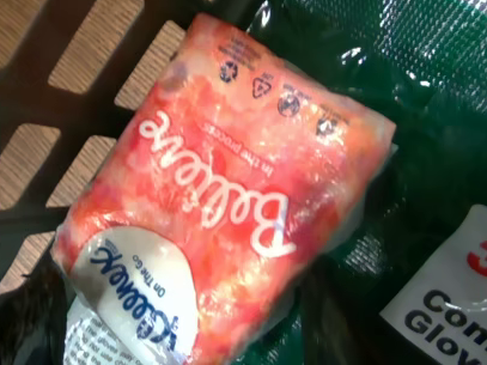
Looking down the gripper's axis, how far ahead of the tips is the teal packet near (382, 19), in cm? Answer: Around 3.3 cm to go.
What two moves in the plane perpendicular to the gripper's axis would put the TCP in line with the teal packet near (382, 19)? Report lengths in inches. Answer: It's 1.9 in to the right and 2.3 in up in the gripper's frame.
